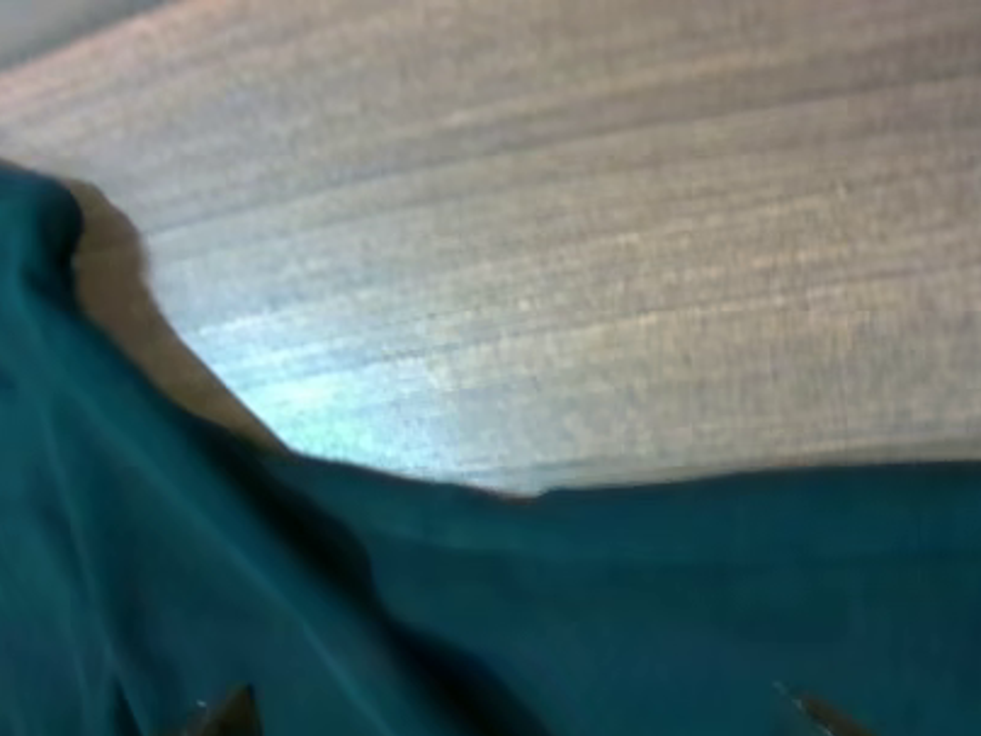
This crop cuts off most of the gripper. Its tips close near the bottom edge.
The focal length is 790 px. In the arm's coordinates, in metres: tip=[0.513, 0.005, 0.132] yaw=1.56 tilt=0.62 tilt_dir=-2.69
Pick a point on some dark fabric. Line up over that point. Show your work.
Dark fabric: pixel (54, 567)
Where the gripper would land: (679, 612)
Offset right in the image ≈ -0.244 m
Offset up in the image ≈ 0.007 m
Image right, in the arm's axes = (cos(yaw), sin(yaw)) = (cos(1.56), sin(1.56)) = (0.011, 1.000)
Image up, in the arm's axes = (-sin(yaw), cos(yaw)) = (-1.000, 0.011)
Move = offset right × image right + offset up × image up = -0.244 × (0.011, 1.000) + 0.007 × (-1.000, 0.011) = (-0.010, -0.244) m
Target = tip + move = (0.513, 0.005) + (-0.010, -0.244) = (0.503, -0.239) m
Distance to move = √((-0.010)² + (-0.244)²) = 0.244 m
Lined up already (within 0.02 m)? 0.244 ≥ 0.02, so no
